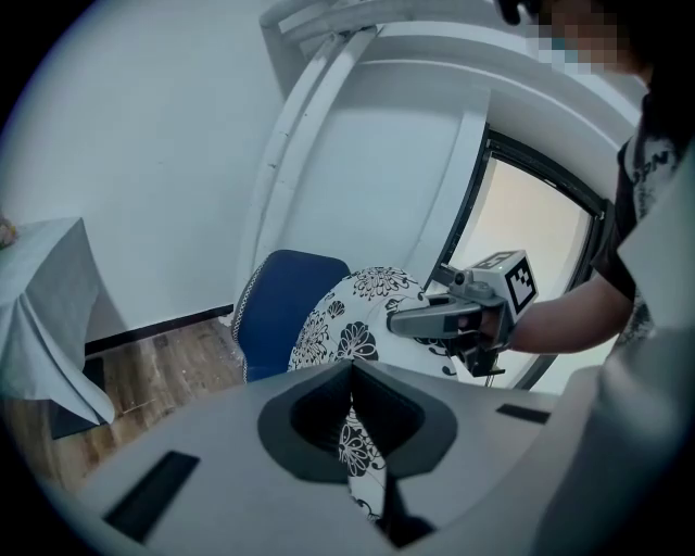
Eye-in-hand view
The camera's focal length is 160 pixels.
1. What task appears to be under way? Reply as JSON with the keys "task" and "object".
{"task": "handling a fabric item with hand-held grippers", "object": "white fabric item with black floral patterns"}
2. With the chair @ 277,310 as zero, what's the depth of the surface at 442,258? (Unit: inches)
The depth gap between the chair @ 277,310 and the farther surface at 442,258 is 13.8 inches.
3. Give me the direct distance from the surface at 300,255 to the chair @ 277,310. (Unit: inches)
Taking depth into account, the surface at 300,255 and the chair @ 277,310 are 6.8 inches apart.
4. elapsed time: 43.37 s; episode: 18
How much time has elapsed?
The elapsed time is 43.37 s.
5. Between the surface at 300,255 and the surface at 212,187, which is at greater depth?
Looking at the surface at 300,255 and the surface at 212,187, the one further back is the surface at 212,187.
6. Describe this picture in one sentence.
A fisheye view past a gripper's jaws shows a person using another hand-held gripper with a black-and-white marker on a white fabric item with black floral patterns, near a blue chair in a white-walled room.
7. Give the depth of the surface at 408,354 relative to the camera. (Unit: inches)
From where the picture was taken, the surface at 408,354 is about 6.5 inches away.
